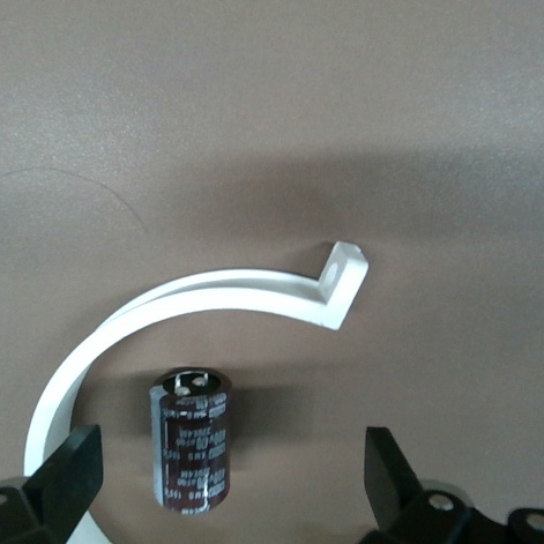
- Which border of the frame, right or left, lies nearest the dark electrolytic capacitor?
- Left.
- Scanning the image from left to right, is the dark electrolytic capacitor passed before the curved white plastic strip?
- Yes.
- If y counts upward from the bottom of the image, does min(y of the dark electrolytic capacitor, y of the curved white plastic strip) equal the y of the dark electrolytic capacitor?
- Yes.
